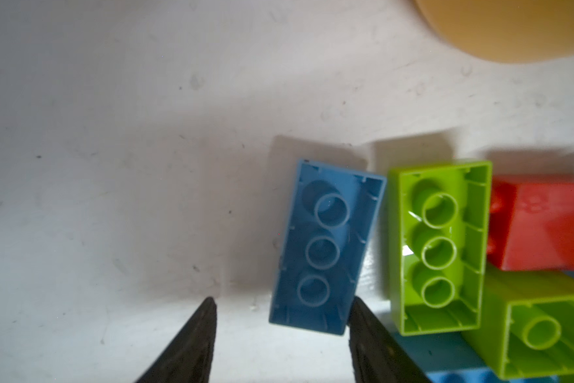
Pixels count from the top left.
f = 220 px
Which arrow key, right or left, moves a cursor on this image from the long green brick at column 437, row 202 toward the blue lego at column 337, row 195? left
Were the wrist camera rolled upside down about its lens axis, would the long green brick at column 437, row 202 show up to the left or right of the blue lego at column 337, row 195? left
